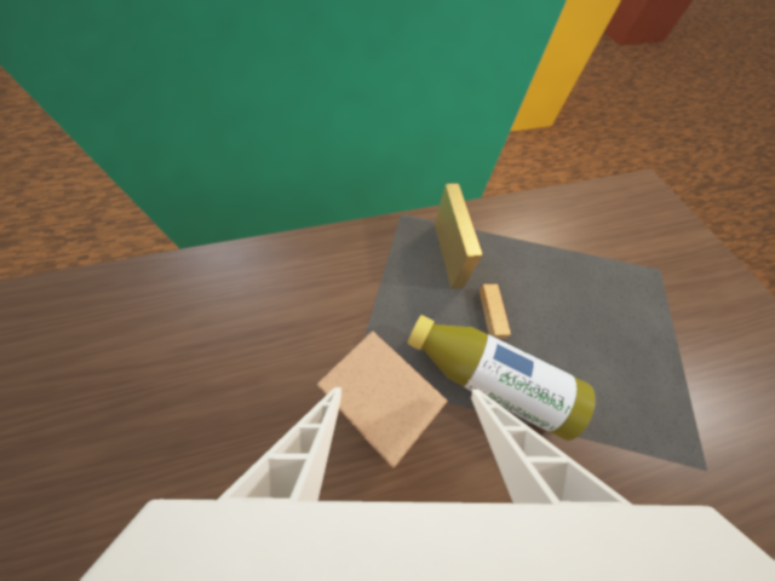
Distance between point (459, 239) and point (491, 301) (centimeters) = 7.5
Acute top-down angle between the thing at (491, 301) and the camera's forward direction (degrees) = 8
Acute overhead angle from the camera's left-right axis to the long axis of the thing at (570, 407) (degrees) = 28
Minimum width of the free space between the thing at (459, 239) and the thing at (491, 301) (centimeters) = 1.8
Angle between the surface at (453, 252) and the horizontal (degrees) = 90
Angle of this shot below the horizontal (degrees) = 62
